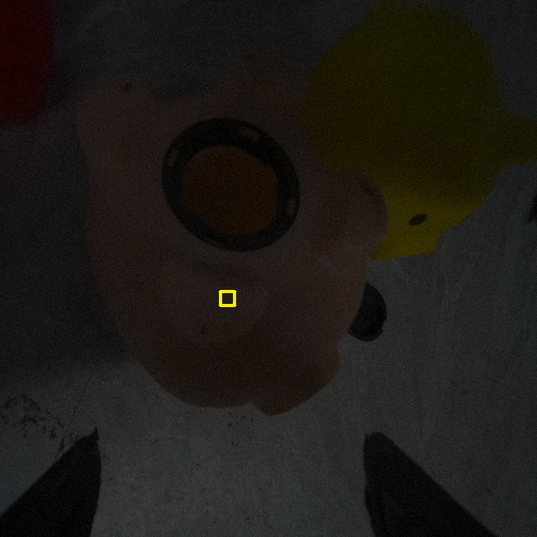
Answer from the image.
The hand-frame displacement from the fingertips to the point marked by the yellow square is 0.1 inches left, 1.6 inches up and 0.6 inches forward.
